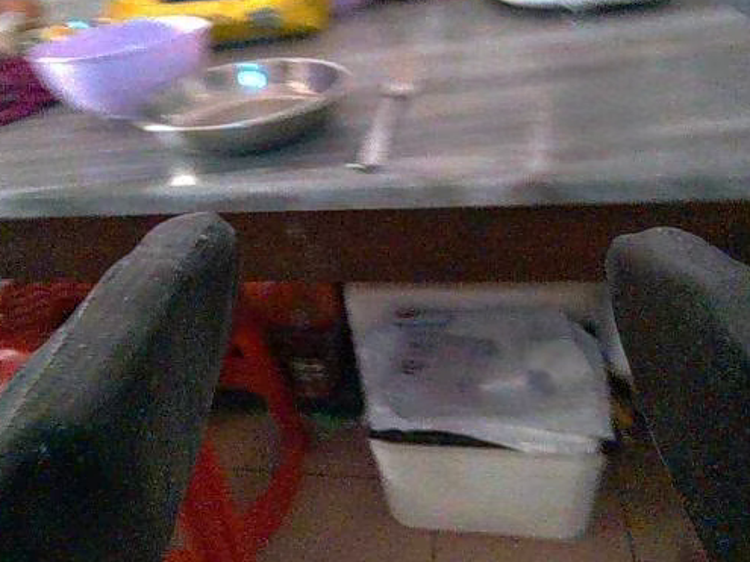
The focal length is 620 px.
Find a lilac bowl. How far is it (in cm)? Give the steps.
Location: (103, 70)
Opposite edges: (45, 86), (206, 55)
Size in the image = sqrt((206 - 45)**2 + (86 - 55)**2) = 164 px
True size ~ 13.2 cm
Distance from the camera = focal length * true size / size in the image = 620 * 13.2 / 164 = 49.9 cm
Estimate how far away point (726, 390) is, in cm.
6.9
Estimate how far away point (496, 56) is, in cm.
55.3
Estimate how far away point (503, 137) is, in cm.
39.6
